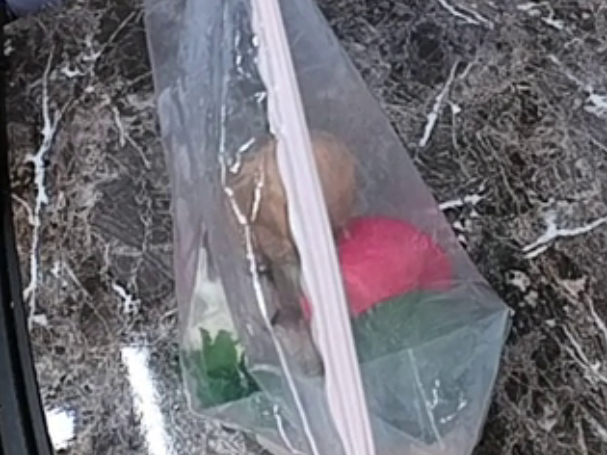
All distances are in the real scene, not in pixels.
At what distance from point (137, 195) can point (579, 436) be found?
1.161 feet

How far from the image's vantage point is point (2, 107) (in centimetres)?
58.6

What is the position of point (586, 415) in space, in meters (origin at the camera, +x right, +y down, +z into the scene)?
(0.164, 0.112, 0.351)

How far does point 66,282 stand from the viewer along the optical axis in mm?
472

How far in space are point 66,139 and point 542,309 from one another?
40.5 centimetres

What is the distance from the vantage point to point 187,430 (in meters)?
0.40

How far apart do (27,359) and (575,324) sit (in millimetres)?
373

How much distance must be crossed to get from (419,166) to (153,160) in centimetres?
20.7

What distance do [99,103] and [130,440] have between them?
0.971 feet

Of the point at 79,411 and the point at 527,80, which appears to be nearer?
the point at 79,411

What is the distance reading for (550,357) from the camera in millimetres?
374

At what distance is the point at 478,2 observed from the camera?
1.719 ft

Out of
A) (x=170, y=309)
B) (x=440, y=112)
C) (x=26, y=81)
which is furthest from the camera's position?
(x=26, y=81)

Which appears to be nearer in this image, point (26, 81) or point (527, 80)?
point (527, 80)

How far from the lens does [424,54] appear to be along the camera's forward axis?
506 millimetres

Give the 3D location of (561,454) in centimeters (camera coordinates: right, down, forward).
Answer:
(14.6, 13.2, 34.5)

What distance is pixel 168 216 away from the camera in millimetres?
481

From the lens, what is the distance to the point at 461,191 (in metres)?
0.44

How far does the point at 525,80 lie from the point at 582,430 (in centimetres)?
26.5

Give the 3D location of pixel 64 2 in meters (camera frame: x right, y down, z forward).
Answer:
(-0.258, -0.234, 0.646)

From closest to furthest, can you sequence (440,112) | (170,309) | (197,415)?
(197,415)
(170,309)
(440,112)

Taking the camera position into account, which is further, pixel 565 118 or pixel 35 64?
pixel 35 64

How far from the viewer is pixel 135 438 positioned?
40.4 cm
